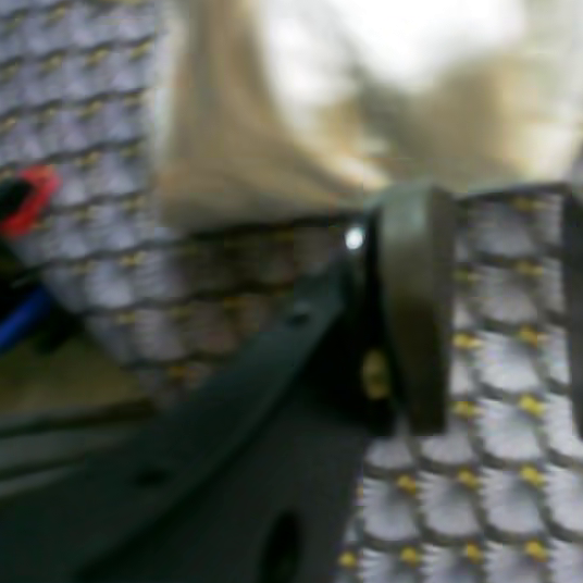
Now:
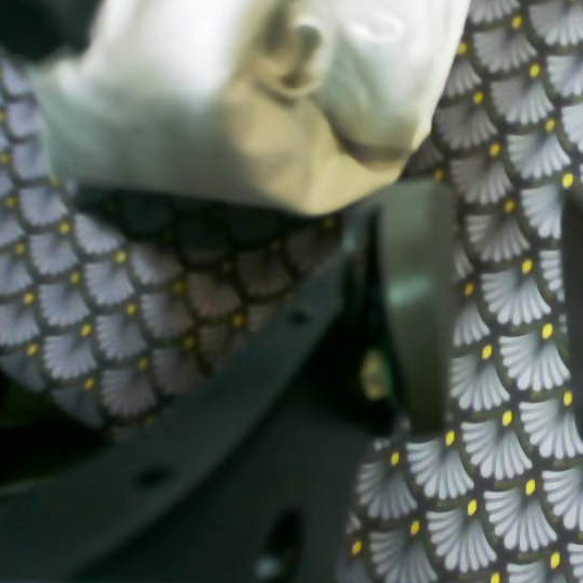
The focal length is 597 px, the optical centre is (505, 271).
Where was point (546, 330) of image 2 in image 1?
out of view
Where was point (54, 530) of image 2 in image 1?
on the gripper
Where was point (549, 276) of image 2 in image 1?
out of view
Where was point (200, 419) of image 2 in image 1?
on the gripper
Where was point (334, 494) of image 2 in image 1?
on the gripper
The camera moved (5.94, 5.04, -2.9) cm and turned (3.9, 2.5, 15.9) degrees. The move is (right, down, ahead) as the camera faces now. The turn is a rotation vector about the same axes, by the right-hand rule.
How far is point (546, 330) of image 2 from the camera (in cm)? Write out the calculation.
Same point in image 1: out of view, so can't triangulate
Estimated depth ≈ 24.5 cm
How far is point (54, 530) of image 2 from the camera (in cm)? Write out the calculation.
Same point in image 1: it moves with the camera, so can't triangulate
Estimated depth ≈ 5.0 cm
